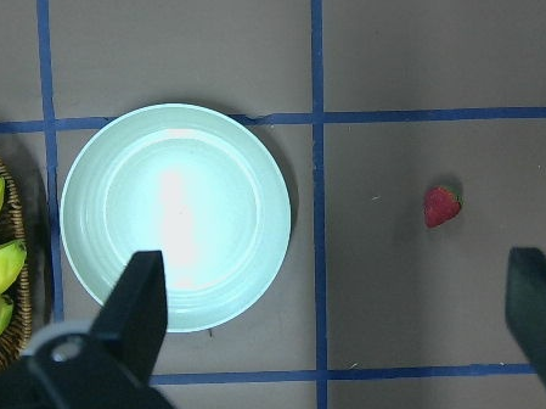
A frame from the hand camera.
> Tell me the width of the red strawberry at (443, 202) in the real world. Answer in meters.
approximately 0.032 m
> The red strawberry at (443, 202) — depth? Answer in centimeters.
approximately 49.4 cm
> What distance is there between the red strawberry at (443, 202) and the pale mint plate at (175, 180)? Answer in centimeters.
approximately 23.6 cm
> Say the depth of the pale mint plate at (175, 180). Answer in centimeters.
approximately 50.5 cm
